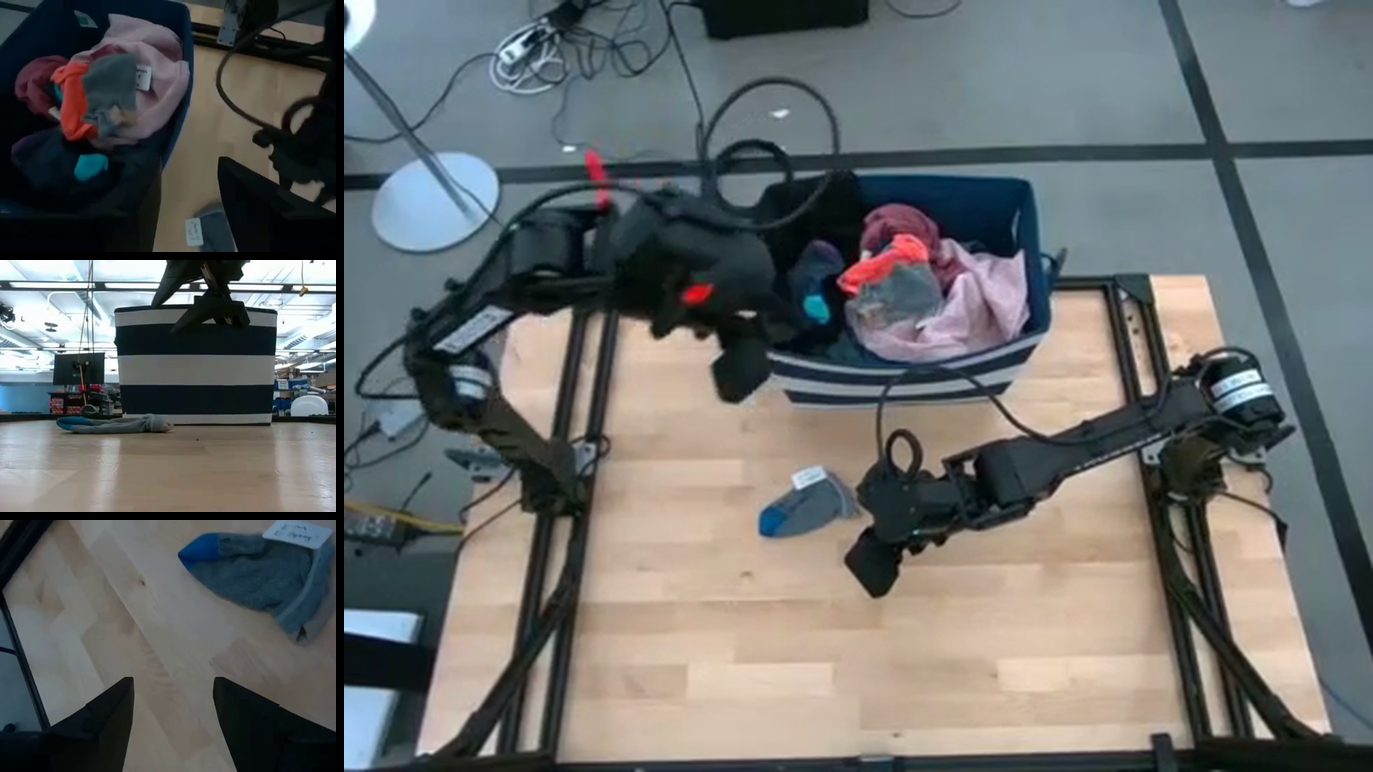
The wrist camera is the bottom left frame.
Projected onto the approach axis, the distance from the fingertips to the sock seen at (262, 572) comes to 13.4 cm.
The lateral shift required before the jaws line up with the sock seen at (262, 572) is 9.6 cm right.
